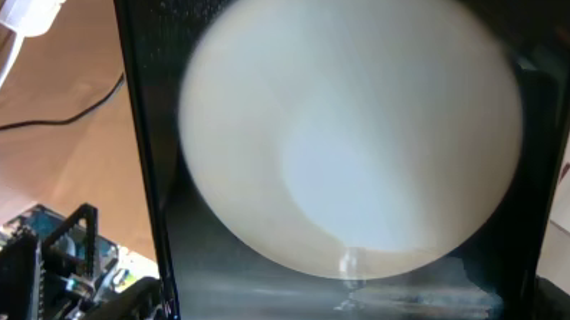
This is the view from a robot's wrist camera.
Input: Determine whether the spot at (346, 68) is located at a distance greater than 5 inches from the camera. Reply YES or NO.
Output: NO
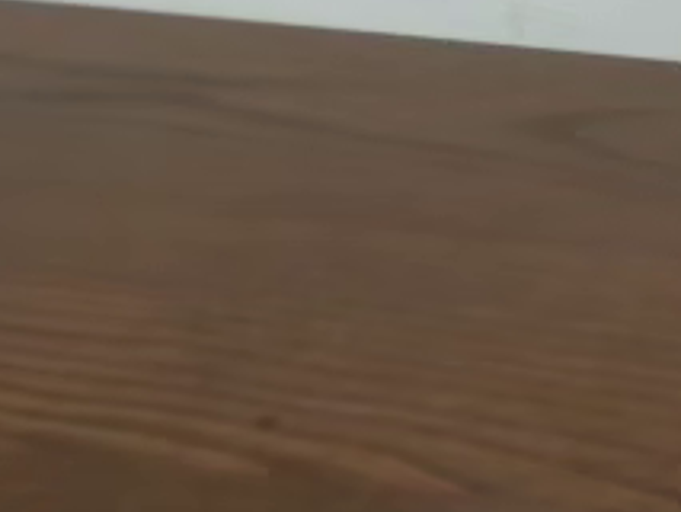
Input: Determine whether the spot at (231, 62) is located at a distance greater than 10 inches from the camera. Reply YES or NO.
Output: YES
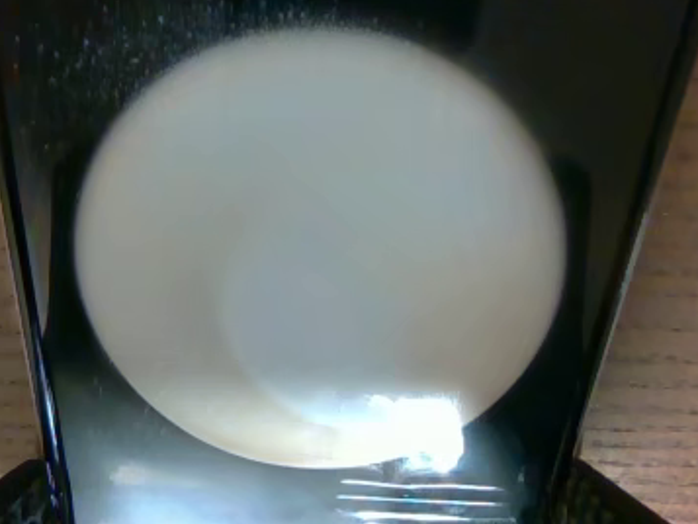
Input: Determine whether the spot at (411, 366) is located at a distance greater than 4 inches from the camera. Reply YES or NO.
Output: NO
